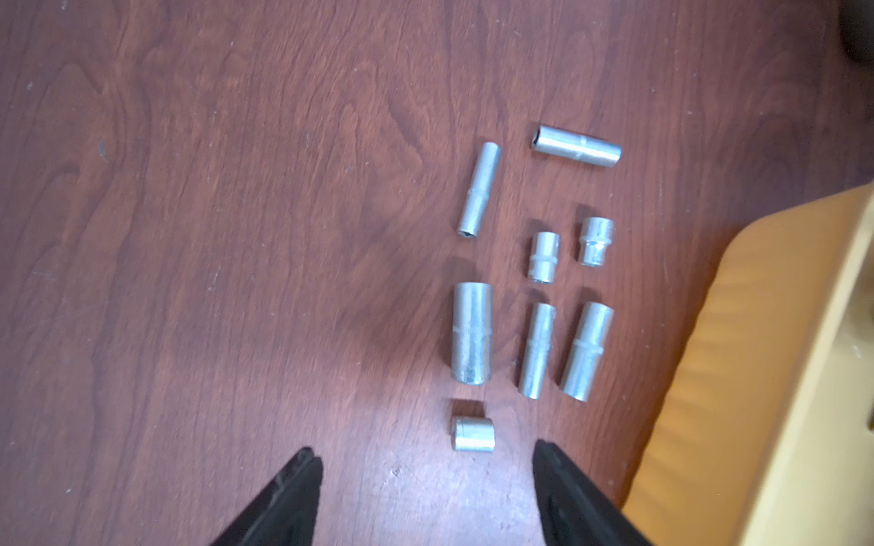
A puck slides from the long silver socket seen at (587, 349) horizontally toward the right border of the image. Will it go over the image's central vertical line? Answer: no
Panning which way, left or right, would be sensible if you want the long silver socket seen at (587, 349) centred in the shot? Answer: right
